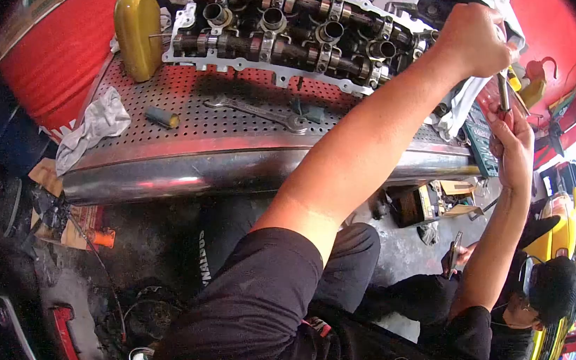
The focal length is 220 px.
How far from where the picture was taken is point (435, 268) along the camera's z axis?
982 millimetres

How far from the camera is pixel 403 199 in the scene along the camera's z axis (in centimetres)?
98.5

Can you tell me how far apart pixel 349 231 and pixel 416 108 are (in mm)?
480

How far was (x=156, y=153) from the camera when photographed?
28.6 cm

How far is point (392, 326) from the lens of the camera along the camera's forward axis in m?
0.81

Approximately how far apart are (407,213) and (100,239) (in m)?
1.54

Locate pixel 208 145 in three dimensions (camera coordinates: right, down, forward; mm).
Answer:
(-120, -53, 309)

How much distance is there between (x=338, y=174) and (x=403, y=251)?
1.08 m

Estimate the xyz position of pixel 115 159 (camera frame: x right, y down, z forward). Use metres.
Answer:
(-0.276, -0.038, 0.262)

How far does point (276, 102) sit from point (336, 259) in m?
0.42

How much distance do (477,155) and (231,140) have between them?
67.9cm

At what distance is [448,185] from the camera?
3.471 feet

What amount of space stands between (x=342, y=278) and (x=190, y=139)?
19.15 inches

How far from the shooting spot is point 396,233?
3.422 ft

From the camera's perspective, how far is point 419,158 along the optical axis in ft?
1.38

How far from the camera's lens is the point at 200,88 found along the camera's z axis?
365 mm

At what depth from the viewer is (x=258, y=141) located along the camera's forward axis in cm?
32.9

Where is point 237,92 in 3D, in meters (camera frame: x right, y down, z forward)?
(-0.096, -0.166, 0.377)
